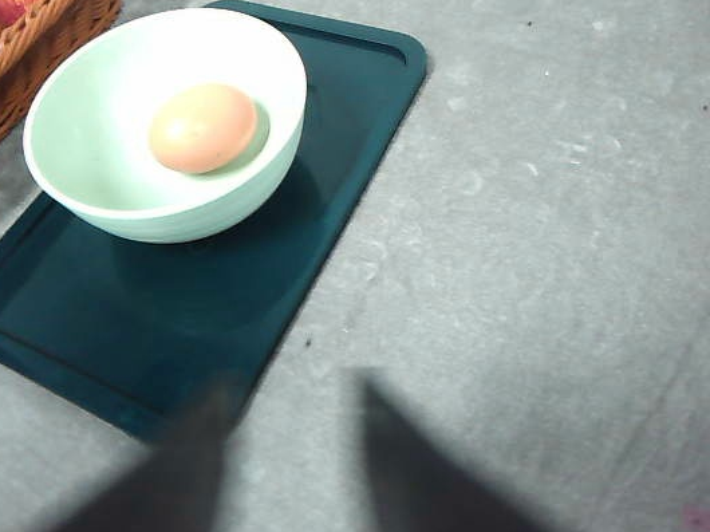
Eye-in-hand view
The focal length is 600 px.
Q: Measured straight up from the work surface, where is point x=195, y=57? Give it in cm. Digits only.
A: 4.3
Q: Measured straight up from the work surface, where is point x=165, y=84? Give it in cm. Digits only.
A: 3.4
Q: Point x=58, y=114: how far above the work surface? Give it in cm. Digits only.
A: 5.6
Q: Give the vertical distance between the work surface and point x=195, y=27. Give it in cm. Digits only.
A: 5.6
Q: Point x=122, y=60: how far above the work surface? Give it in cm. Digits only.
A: 5.1
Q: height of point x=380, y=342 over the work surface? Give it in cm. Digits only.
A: 0.0
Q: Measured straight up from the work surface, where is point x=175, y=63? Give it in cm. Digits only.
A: 4.1
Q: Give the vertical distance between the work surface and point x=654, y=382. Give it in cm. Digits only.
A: 0.0
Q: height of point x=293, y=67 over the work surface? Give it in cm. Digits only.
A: 6.0
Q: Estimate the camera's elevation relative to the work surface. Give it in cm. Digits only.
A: 25.3
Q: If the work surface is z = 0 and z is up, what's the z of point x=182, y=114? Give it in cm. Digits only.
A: 4.2
